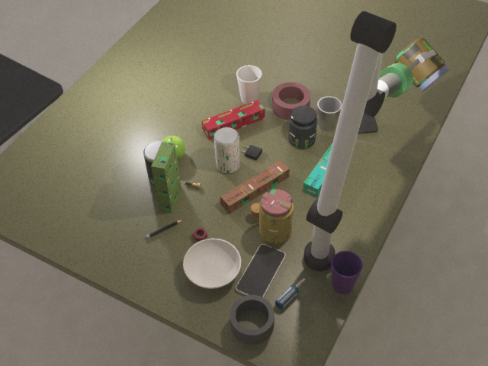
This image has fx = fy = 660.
Which of the point at (451,36) and the phone near (261,271) is at the front, depth-wise? -> The phone near (261,271).
Depth reading at the point at (362,38)? A rough figure will do. -> 1.2 metres.
Does the nut near (198,232) or the point at (451,59) sit farther from the camera? -> The point at (451,59).
